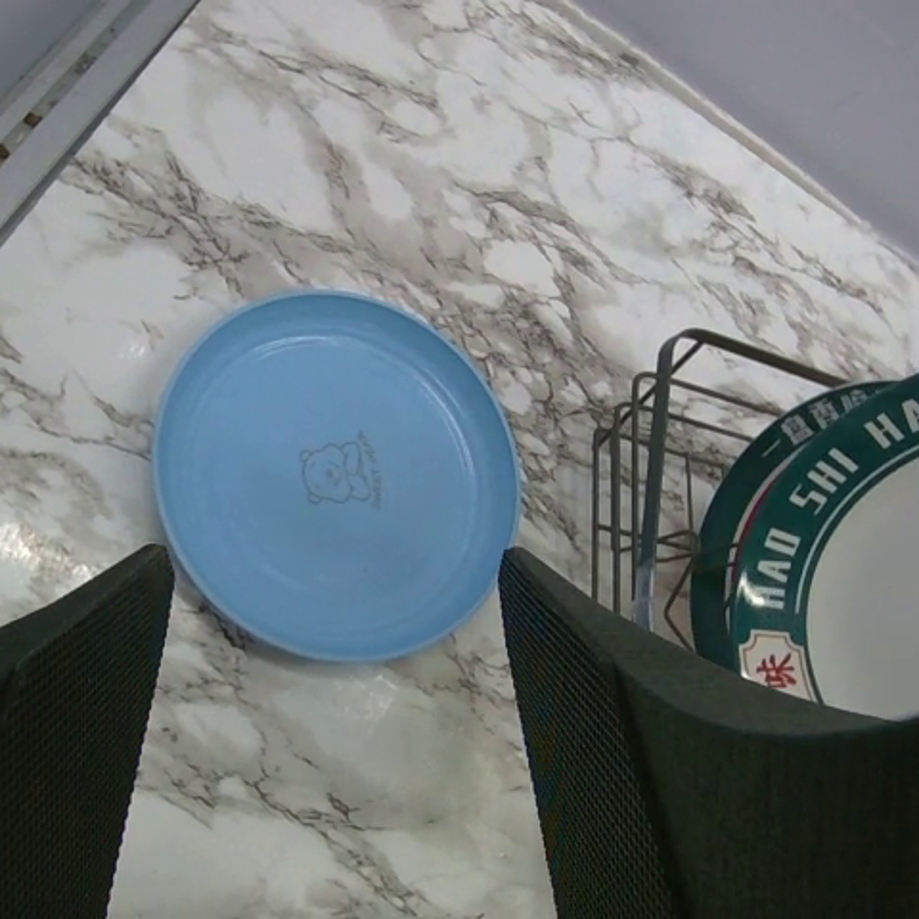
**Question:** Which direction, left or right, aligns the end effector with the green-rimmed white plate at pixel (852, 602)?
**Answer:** Right

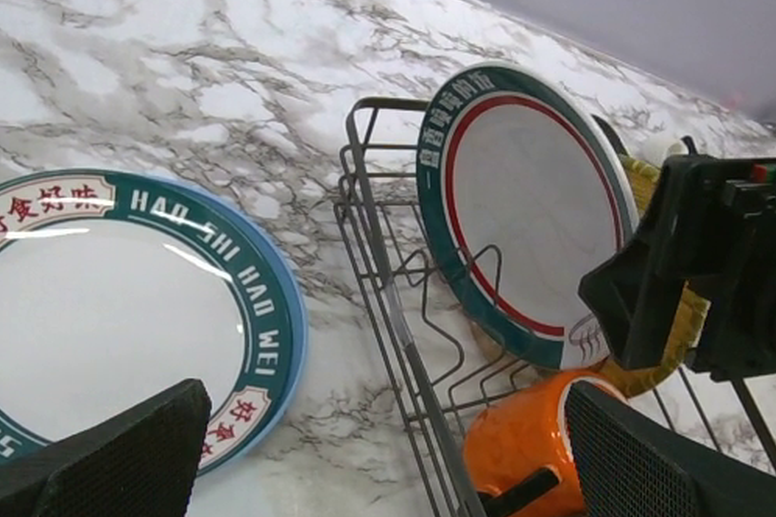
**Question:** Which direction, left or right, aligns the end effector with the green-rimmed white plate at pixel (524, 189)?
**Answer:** Right

